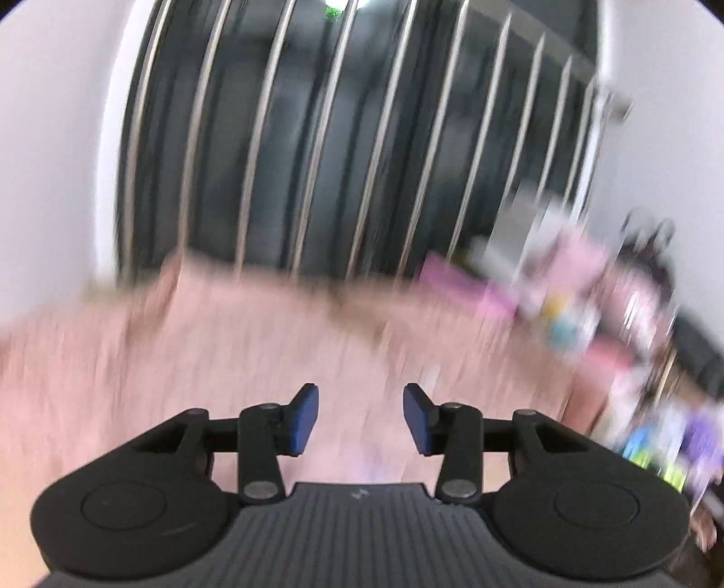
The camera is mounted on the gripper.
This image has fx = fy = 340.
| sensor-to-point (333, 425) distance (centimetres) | 47.0 |
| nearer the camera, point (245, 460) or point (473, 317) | point (245, 460) |
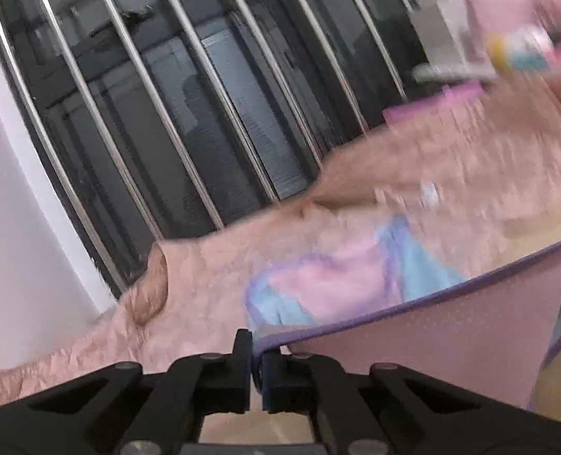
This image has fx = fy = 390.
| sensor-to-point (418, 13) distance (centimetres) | 76.7 |
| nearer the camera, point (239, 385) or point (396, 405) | point (396, 405) |
